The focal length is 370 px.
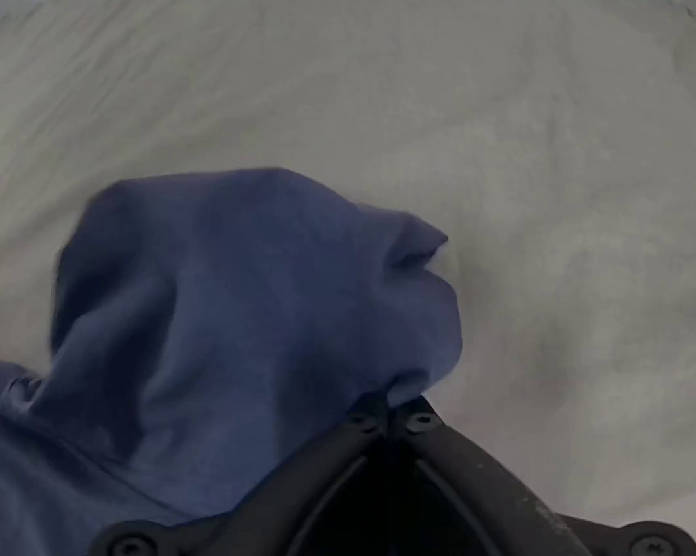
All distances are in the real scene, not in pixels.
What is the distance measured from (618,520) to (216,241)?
194 millimetres

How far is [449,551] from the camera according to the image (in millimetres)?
63

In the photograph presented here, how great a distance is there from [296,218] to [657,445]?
177mm

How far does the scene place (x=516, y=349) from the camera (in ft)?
0.43

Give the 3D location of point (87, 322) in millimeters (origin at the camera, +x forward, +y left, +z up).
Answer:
(136, 111, -22)

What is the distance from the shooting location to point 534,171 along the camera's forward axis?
170 mm

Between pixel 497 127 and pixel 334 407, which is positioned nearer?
pixel 334 407

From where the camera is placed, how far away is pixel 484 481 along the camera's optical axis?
0.209 ft

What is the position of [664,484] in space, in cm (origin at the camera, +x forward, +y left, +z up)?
(9.6, -11.8, -8.7)

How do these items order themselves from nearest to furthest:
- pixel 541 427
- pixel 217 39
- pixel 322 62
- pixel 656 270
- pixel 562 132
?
1. pixel 541 427
2. pixel 656 270
3. pixel 562 132
4. pixel 322 62
5. pixel 217 39

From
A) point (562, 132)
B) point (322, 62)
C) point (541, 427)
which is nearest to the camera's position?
point (541, 427)

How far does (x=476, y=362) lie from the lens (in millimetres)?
130

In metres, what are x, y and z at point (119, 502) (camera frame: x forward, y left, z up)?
(0.112, 0.090, -0.088)

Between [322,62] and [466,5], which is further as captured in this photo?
[466,5]

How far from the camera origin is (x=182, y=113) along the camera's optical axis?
8.33 inches

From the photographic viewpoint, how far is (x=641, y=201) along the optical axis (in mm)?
156

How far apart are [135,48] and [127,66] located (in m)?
0.04

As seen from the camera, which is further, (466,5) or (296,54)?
(466,5)

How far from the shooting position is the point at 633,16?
1.025ft

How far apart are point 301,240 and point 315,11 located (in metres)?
0.26

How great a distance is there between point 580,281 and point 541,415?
62 millimetres

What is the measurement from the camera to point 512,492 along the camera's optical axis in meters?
0.06

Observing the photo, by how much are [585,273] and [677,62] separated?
34.9 cm
